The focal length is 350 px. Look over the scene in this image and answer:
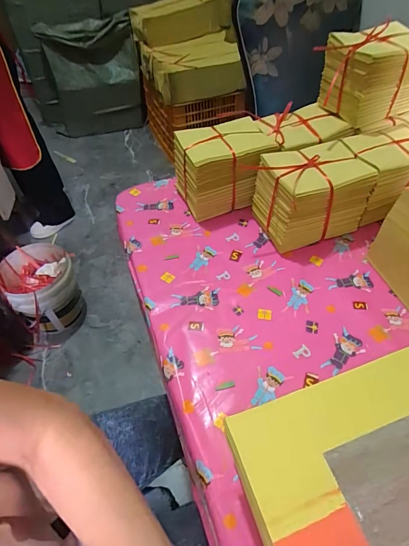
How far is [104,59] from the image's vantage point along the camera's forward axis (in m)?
2.223

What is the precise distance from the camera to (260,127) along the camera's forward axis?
0.650 meters

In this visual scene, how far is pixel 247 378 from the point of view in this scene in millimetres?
478

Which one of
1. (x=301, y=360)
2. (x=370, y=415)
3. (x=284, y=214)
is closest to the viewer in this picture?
(x=370, y=415)

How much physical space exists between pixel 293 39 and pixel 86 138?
1.691 metres

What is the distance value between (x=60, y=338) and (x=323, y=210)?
3.780ft

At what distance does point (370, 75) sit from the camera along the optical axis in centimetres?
55.6

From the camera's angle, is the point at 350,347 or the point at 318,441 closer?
the point at 318,441

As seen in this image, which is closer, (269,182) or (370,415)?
(370,415)

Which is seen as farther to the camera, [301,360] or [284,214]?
[284,214]

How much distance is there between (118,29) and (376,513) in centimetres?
247.8

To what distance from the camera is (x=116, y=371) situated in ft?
4.443

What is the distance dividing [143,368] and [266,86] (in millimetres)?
1149

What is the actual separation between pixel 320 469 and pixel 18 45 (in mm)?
2805

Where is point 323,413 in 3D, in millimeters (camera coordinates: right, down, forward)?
(112, 131, 329)

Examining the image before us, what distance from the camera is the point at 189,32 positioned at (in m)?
1.760

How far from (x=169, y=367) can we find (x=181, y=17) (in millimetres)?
1892

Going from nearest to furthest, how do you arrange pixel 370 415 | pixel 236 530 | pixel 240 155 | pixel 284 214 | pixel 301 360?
1. pixel 370 415
2. pixel 236 530
3. pixel 301 360
4. pixel 284 214
5. pixel 240 155

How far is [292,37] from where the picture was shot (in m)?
1.120

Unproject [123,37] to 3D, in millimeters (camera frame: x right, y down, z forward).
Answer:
(-500, -1445, 2104)

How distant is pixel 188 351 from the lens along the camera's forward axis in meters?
0.504

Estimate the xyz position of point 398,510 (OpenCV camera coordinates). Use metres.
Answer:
(0.153, 0.187, 0.281)

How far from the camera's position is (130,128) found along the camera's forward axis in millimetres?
2340
